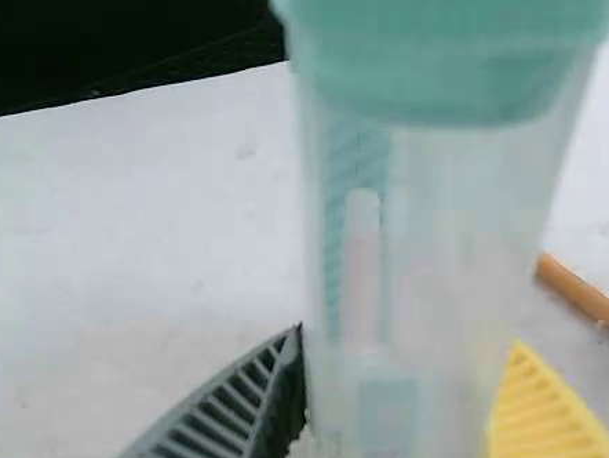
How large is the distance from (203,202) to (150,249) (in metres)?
0.05

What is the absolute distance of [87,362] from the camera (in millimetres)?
299

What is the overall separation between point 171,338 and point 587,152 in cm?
28.8

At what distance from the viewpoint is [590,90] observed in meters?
0.46

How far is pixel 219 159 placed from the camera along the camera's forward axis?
16.50 inches

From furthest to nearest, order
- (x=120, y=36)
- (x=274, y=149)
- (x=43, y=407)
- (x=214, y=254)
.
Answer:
(x=120, y=36) > (x=274, y=149) > (x=214, y=254) > (x=43, y=407)

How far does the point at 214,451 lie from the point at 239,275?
0.792 feet

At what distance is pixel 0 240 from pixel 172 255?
10.3 centimetres

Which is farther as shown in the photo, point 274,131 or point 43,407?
point 274,131

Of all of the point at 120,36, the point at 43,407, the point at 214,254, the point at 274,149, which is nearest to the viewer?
the point at 43,407

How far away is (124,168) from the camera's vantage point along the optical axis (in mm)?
418

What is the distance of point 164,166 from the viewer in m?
0.42

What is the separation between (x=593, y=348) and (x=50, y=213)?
312 mm

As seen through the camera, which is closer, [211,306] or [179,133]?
[211,306]

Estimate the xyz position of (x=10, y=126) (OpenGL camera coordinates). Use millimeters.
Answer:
(-212, 74, -466)

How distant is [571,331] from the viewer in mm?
290

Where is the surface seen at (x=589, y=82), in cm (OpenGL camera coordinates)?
(21.7, 11.2, -46.4)

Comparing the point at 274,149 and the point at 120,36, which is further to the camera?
the point at 120,36

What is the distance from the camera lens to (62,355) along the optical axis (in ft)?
0.99

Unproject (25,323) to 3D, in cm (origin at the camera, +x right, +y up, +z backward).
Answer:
(-13.8, -4.7, -32.0)

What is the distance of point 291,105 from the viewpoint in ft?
1.53

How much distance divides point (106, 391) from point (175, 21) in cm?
53.4

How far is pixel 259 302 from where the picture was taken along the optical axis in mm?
319
